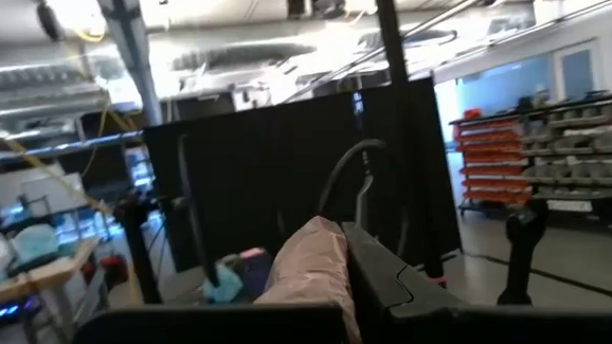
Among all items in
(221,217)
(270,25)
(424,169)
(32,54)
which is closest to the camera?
(424,169)

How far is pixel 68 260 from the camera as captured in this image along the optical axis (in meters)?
1.952

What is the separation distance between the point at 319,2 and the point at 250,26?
37.77 inches

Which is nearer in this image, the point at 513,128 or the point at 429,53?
the point at 513,128

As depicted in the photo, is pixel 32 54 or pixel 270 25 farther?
pixel 270 25

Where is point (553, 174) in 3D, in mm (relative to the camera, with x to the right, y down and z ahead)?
(2346, 20, 3175)

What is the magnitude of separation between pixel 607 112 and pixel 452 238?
161.4 cm

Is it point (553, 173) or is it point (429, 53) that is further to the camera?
point (429, 53)

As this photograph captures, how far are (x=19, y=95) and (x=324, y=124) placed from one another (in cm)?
378.3

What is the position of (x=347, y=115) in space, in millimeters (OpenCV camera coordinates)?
(331, -442, 2718)

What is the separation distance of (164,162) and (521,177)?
3319mm

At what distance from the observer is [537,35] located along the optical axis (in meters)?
4.989

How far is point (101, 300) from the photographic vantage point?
2.962 m

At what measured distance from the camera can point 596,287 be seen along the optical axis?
7.261 feet

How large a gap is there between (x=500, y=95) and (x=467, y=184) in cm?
181.2

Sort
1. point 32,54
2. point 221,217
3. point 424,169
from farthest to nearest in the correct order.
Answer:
point 32,54 > point 221,217 > point 424,169

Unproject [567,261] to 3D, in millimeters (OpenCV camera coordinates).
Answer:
(2037, 702, 2592)

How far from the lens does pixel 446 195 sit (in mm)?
3002

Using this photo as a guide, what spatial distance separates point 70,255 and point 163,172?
0.727 meters

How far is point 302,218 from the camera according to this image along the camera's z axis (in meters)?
2.576

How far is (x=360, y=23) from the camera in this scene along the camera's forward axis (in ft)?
15.147

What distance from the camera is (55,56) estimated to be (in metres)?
3.643

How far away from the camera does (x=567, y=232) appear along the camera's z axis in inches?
120.67
